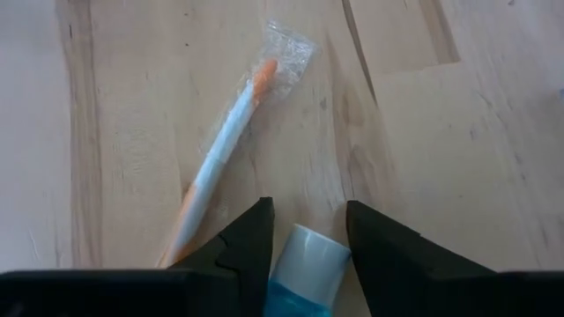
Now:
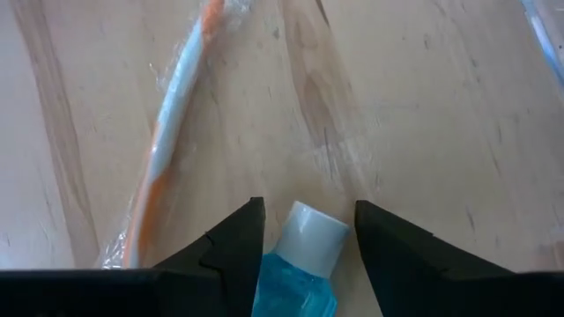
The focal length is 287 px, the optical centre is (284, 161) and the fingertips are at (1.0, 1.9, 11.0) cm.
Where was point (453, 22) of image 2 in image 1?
[498, 117]
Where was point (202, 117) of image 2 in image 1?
[238, 183]
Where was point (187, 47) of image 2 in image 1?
[235, 109]
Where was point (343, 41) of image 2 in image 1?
[389, 121]
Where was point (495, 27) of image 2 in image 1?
[540, 126]
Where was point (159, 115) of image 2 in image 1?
[197, 178]
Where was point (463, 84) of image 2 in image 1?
[507, 180]
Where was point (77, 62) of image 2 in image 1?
[118, 108]
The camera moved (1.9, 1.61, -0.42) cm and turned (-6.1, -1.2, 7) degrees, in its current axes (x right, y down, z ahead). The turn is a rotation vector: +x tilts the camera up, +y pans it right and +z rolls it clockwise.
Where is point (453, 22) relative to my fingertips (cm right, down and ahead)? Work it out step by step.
In image 1: (498, 117)
Lens distortion: small
Without the rotation = (498, 117) rotated by (6.1, 1.2, -7) degrees = (504, 57)
Parallax in x = 504 − 453 = 51 px
Pixels from centre = 504 − 284 = 220 px
Depth = (focal length × move right − pixels from centre × move ahead) ÷ parallax = (287 × 1.9 − 220 × (-0.42)) ÷ 51 = (545.3 − (-92.4)) ÷ 51 = 637.7 ÷ 51 = 12.5 cm
Right of the camera ≈ 7.5 cm
Down from the camera ≈ -6.2 cm
From the fingertips = (right, down, depth) − fingertips = (7.5, -6.2, 12.5) − (1.0, 1.9, 11.0) = (6.5, -8.1, 1.5) cm
Between the fingers? no
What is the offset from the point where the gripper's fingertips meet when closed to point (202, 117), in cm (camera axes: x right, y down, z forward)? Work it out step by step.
In image 1: (238, 183)
Lens distortion: small
Without the rotation = (238, 183) rotated by (6.1, 1.2, -7) degrees = (245, 157)
Parallax in x = 245 − 202 = 43 px
Pixels from centre = 245 − 284 = -39 px
Depth = (focal length × move right − pixels from centre × move ahead) ÷ parallax = (287 × 1.9 − (-39) × (-0.42)) ÷ 43 = (545.3 − 16.38) ÷ 43 = 528.92 ÷ 43 = 12.3 cm
Right of the camera = (x − centre x) × depth ÷ focal length = (202 − 284) × 12.3 ÷ 287 = -3.5 cm
Down from the camera = (y − centre y) × depth ÷ focal length = (117 − 161) × 12.3 ÷ 287 = -1.9 cm
From the fingertips = (right, down, depth) − fingertips = (-3.5, -1.9, 12.3) − (1.0, 1.9, 11.0) = (-4.5, -3.8, 1.3) cm
Between the fingers? no
